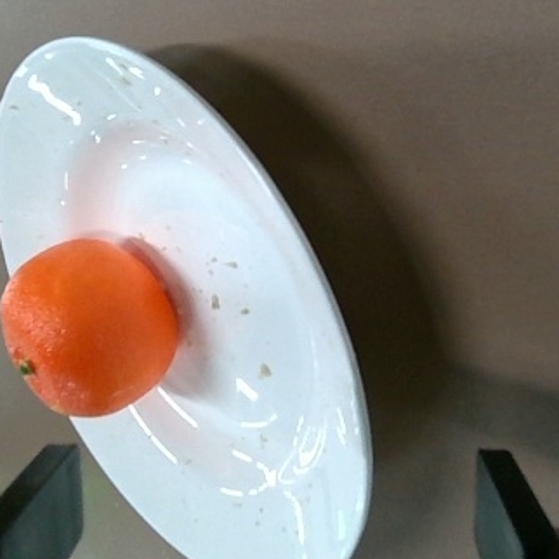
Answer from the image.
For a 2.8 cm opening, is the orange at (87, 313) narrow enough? No.
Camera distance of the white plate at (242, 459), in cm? 28.6 cm.
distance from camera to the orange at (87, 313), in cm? 26.1 cm.
